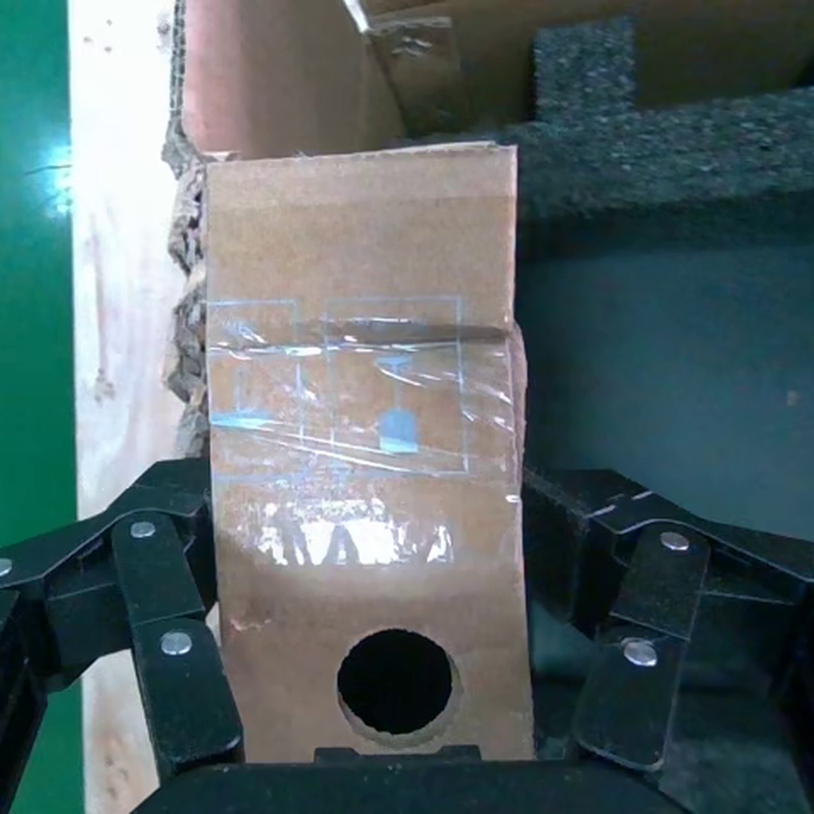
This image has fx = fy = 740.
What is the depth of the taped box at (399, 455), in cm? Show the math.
Physical size: about 5.6 cm
Edge pixels: (209, 460), (525, 452)
Size in the image = sqrt((525 - 209)^2 + (460 - 452)^2) = 316 px
Depth = focal length * physical size / size in the image = 740 * 5.6 / 316 = 13.1 cm
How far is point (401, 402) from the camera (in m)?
0.130
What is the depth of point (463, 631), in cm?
13.0
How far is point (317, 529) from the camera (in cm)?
13.2
